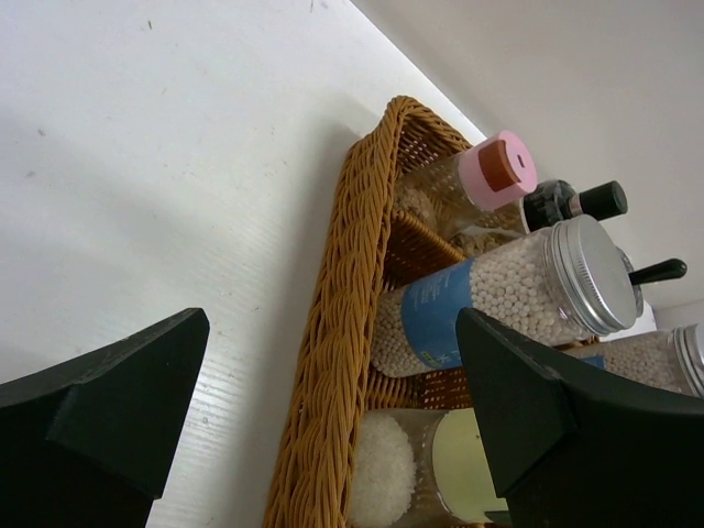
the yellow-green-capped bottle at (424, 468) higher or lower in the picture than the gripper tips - lower
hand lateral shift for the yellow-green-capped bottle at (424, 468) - right by 4.1 centimeters
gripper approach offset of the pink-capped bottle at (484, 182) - 14.4 centimeters
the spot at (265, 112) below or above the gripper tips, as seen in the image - above
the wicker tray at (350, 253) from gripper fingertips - 12.2 centimeters
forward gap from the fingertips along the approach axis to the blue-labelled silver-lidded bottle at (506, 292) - 4.3 centimeters
